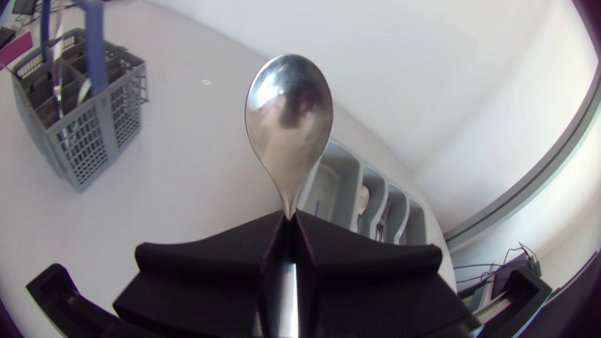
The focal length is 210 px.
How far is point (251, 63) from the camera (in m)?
0.547
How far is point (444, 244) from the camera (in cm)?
46.5
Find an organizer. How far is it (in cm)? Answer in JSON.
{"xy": [341, 173], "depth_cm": 39.5}
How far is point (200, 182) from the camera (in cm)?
26.9
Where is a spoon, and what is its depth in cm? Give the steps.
Location: (288, 115)
Endpoints: (245, 114), (323, 150)
Span in the image = √((323 − 245)² + (150 − 114)²) = 86 px
Actual span ≈ 4.2 cm
Depth = focal length × actual span / span in the image = 210 × 4.2 / 86 = 10.3 cm
